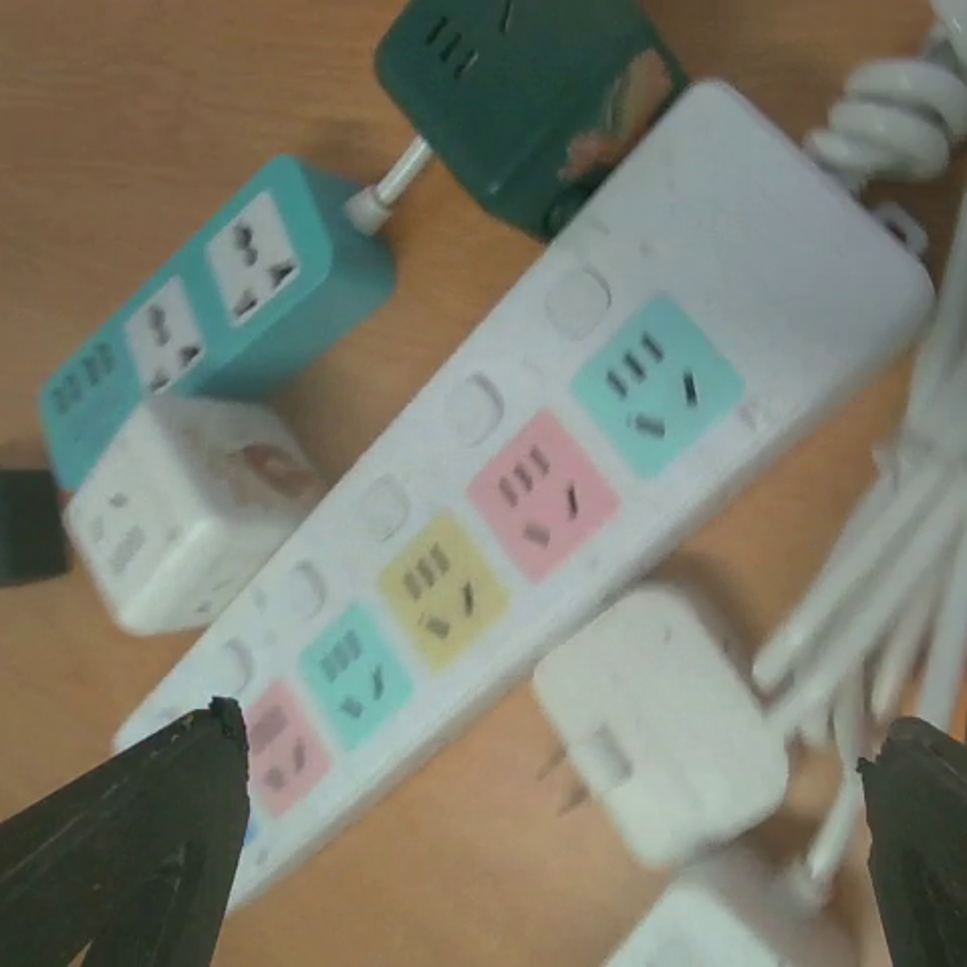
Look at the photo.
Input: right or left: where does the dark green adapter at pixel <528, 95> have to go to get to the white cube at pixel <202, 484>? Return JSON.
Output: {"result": "left"}
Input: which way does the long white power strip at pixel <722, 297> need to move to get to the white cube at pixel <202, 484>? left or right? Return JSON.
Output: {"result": "left"}
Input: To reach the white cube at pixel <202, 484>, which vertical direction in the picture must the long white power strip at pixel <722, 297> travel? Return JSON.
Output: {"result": "down"}
